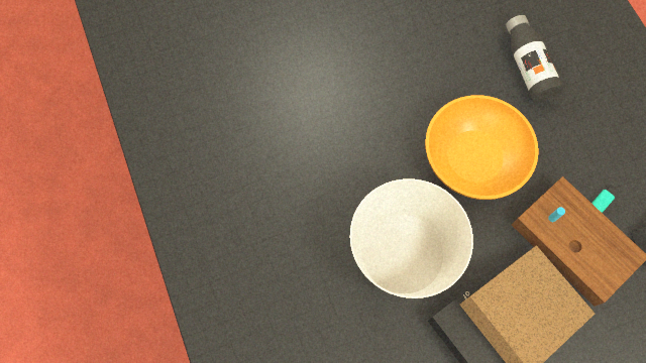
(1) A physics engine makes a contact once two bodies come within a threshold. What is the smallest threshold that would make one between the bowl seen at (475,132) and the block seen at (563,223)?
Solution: 2.7 cm
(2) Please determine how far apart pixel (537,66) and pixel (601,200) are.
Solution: 20.1 cm
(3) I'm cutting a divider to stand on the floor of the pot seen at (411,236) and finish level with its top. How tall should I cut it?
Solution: 8.4 cm
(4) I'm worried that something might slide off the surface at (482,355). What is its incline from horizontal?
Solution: 0°
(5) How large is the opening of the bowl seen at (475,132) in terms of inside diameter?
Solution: 13.9 cm
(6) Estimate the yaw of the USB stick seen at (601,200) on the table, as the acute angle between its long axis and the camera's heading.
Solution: 43°
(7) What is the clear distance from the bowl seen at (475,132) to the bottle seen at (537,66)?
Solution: 4.6 cm
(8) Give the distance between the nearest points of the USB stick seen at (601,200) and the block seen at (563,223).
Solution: 1.0 cm
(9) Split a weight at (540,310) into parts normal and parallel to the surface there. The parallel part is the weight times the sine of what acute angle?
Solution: 21°
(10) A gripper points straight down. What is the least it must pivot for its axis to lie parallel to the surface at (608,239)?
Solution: 90°
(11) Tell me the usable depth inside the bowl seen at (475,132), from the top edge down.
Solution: 3.6 cm
